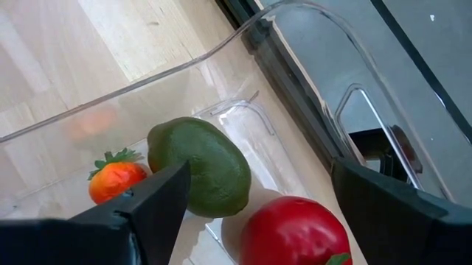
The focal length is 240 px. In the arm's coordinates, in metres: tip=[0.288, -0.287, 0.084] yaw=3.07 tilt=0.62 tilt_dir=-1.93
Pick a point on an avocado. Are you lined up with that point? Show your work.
Avocado: at (199, 165)
Going straight down, the gripper lands at: (246, 176)
Error right in the image ≈ -0.025 m
Error up in the image ≈ 0.005 m
Image right, in the arm's axes = (cos(yaw), sin(yaw)) = (cos(3.07), sin(3.07)) = (-0.997, 0.072)
Image up, in the arm's axes = (-sin(yaw), cos(yaw)) = (-0.072, -0.997)
Move = error right × image right + error up × image up = -0.025 × (-0.997, 0.072) + 0.005 × (-0.072, -0.997) = (0.025, -0.007) m
Goal = tip + move = (0.288, -0.287) + (0.025, -0.007) = (0.313, -0.294) m
Length of the move = √(0.025² + (-0.007)²) = 0.026 m
Lined up (within 0.02 m)? 0.026 ≥ 0.02, so no
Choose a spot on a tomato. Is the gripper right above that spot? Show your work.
Tomato: at (296, 232)
Going straight down, the gripper lands at: (246, 176)
Error right in the image ≈ 0.025 m
Error up in the image ≈ -0.028 m
Image right, in the arm's axes = (cos(yaw), sin(yaw)) = (cos(3.07), sin(3.07)) = (-0.997, 0.072)
Image up, in the arm's axes = (-sin(yaw), cos(yaw)) = (-0.072, -0.997)
Move = error right × image right + error up × image up = 0.025 × (-0.997, 0.072) + (-0.028) × (-0.072, -0.997) = (-0.023, 0.030) m
Goal = tip + move = (0.288, -0.287) + (-0.023, 0.030) = (0.265, -0.257) m
Length of the move = √((-0.023)² + 0.030²) = 0.038 m
Lined up (within 0.02 m)? 0.038 ≥ 0.02, so no
